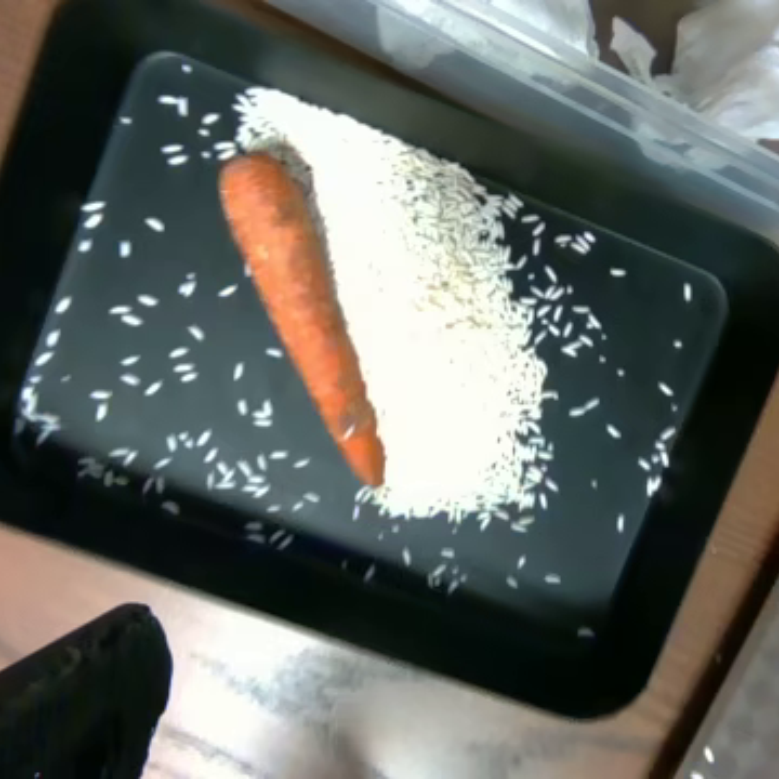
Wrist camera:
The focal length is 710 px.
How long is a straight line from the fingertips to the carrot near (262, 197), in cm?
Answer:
19.5 cm.
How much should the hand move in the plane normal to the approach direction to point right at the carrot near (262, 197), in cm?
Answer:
Left by 7.5 cm; up by 2.5 cm.
